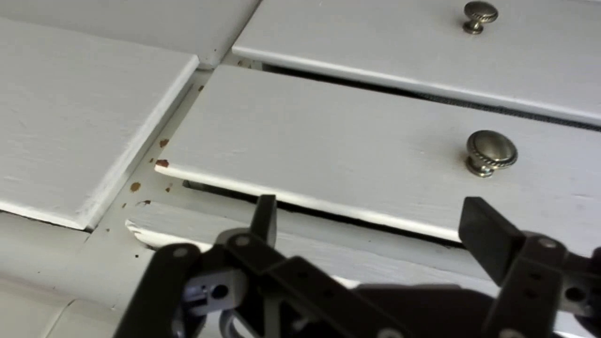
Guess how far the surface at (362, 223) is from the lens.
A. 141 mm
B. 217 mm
B. 217 mm

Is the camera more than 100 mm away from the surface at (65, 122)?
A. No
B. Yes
B. Yes

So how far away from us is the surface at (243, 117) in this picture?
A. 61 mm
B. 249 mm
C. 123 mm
B. 249 mm

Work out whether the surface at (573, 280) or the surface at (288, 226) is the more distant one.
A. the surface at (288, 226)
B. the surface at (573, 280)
A. the surface at (288, 226)

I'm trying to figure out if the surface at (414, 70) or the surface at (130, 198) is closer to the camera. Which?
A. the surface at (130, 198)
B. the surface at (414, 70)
A. the surface at (130, 198)

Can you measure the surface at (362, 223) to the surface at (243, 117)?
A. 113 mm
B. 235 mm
A. 113 mm

